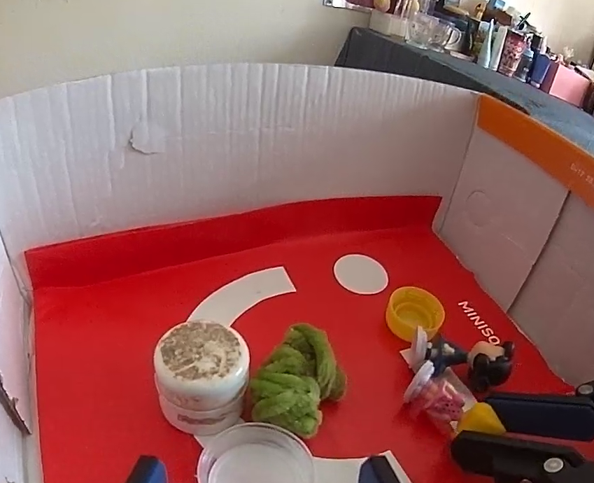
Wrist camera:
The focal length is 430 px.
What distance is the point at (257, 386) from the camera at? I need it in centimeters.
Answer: 14.6 centimetres
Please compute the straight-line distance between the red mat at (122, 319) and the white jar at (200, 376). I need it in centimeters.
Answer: 7.6 centimetres
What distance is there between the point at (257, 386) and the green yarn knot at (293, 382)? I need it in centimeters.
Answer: 1.3 centimetres
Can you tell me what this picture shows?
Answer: A few small items, including a white jar, a bundle of green fabric or yarn, a yellow cap and a small figurine, sit on a red surface inside a cardboard enclosure.
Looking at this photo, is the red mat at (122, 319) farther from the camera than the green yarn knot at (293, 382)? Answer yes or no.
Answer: yes
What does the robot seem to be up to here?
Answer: Handling small objects in a box
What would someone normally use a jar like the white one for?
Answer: It is normally used to store something such as cream or another small product.
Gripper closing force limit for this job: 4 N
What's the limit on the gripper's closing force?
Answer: 4 N
